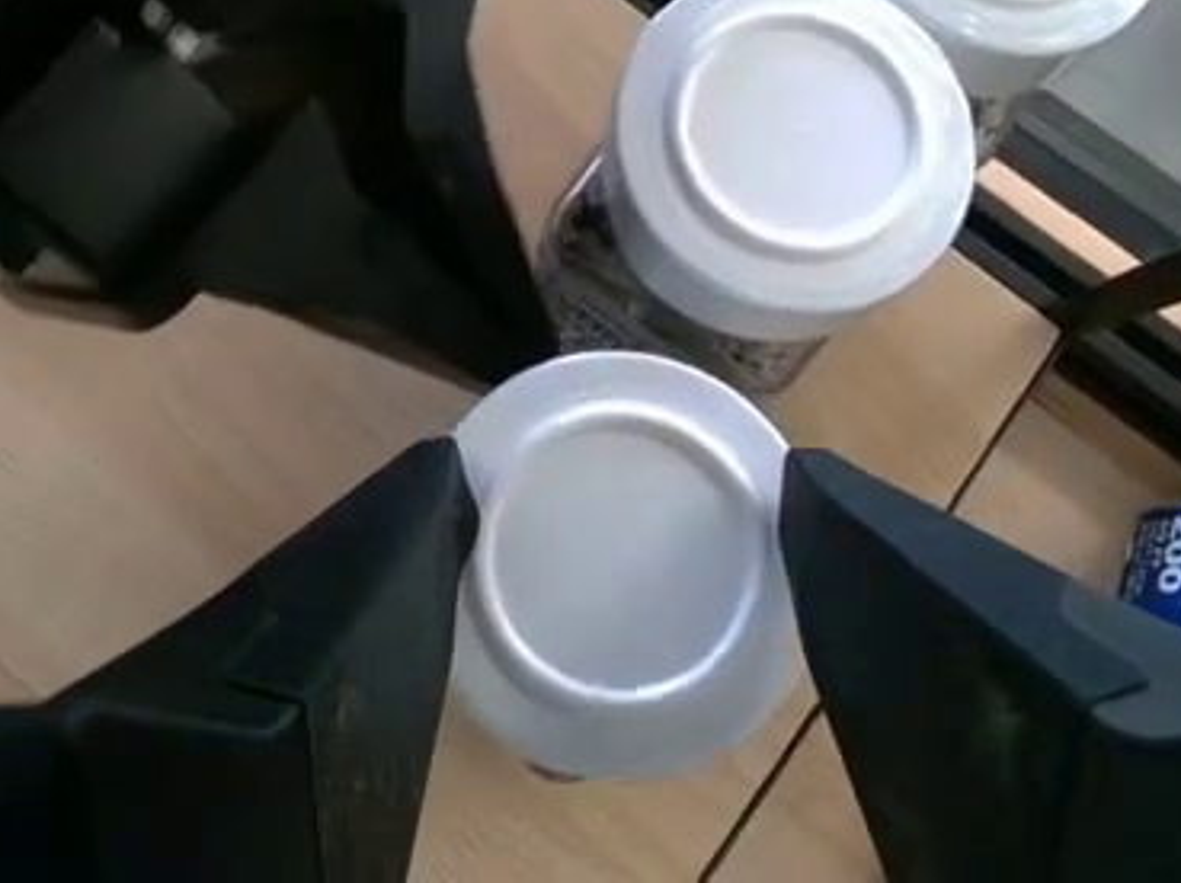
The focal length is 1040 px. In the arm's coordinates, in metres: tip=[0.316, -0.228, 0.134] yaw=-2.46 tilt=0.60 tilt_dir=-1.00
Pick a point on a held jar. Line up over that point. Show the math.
Held jar: at (625, 555)
Going straight down, the gripper lands at: (626, 488)
Error right in the picture ~ -0.001 m
Error up in the picture ~ -0.007 m
Picture right, in the arm's axes = (cos(yaw), sin(yaw)) = (cos(-2.46), sin(-2.46)) = (-0.777, -0.630)
Picture up, in the arm's axes = (-sin(yaw), cos(yaw)) = (0.630, -0.777)
Move = error right * picture right + error up * picture up = -0.001 * (-0.777, -0.630) + (-0.007) * (0.630, -0.777) = (-0.004, 0.006) m
Goal = tip + move = (0.316, -0.228) + (-0.004, 0.006) = (0.312, -0.222) m
Distance to move = sqrt((-0.004)**2 + 0.006**2) = 0.007 m
Lined up already (within 0.02 m)? 0.007 < 0.02, so yes
